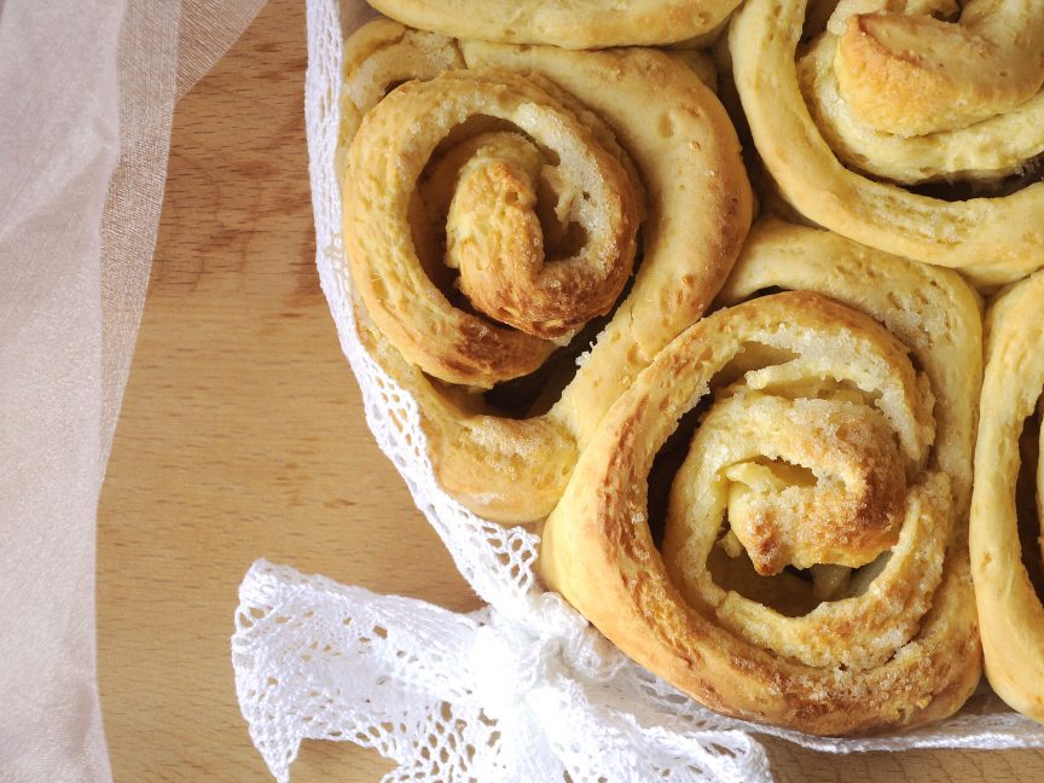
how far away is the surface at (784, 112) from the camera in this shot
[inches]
Around 12 in.

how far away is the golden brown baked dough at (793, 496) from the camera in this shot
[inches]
Around 12 in.

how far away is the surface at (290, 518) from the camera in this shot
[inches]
Around 14 in.

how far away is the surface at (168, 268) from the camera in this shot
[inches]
Around 14 in.

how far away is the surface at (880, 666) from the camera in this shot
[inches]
Around 12 in.

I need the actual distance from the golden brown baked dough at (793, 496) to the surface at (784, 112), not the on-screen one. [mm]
Around 64 mm.

